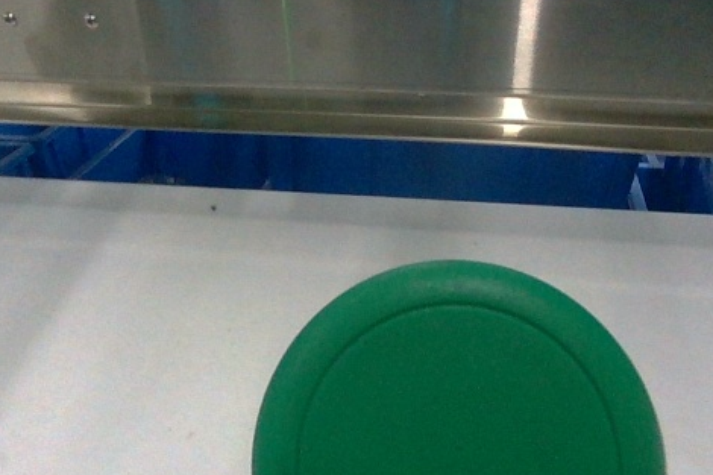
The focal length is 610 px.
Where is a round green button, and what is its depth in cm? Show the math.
Pixel: (458, 454)
Opposite edges: (255, 437), (659, 437)
Size in the image = 659 - 255 = 404 px
True size ~ 4.3 cm
Distance = focal length * true size / size in the image = 610 * 4.3 / 404 = 6.5 cm
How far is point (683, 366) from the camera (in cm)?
35.7
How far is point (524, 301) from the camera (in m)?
0.06
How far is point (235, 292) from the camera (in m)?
0.41
